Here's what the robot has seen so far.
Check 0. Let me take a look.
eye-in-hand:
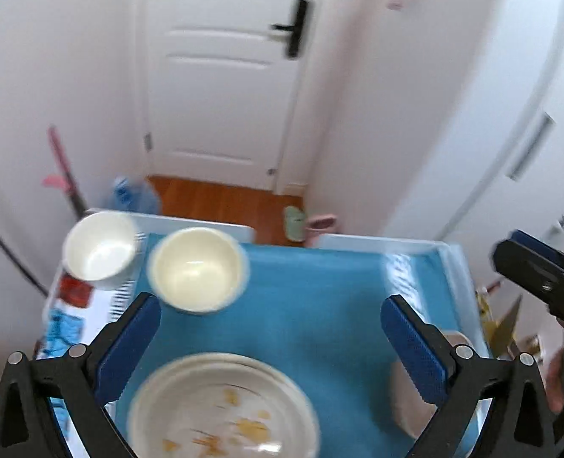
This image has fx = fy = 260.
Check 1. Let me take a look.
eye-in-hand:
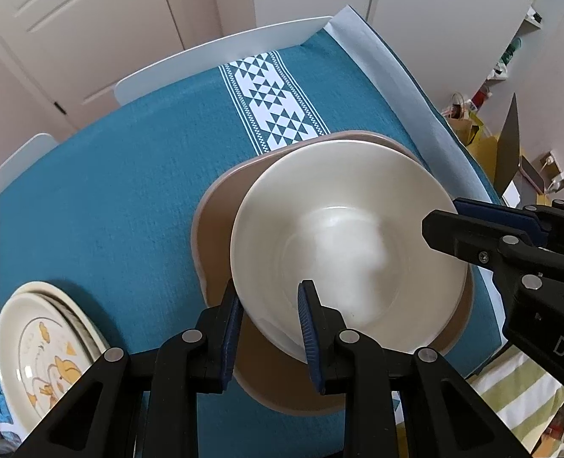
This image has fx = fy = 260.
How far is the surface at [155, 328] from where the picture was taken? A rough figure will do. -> roughly 190 millimeters
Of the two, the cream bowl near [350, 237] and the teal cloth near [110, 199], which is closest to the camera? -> the cream bowl
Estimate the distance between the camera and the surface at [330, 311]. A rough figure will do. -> roughly 95 millimeters
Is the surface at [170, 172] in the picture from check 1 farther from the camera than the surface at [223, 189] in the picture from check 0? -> no
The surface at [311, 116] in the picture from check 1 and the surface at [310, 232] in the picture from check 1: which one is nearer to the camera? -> the surface at [310, 232] in the picture from check 1
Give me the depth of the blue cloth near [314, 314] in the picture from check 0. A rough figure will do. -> roughly 388 millimeters
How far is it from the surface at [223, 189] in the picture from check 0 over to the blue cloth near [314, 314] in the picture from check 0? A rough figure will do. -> roughly 1434 millimeters
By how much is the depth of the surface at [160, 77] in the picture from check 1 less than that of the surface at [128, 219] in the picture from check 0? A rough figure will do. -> 106 millimeters
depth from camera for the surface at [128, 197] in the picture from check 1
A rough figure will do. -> roughly 230 millimeters
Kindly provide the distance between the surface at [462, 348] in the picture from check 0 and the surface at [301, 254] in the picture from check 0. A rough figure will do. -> roughly 381 millimeters
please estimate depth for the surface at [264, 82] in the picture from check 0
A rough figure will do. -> roughly 1092 millimeters
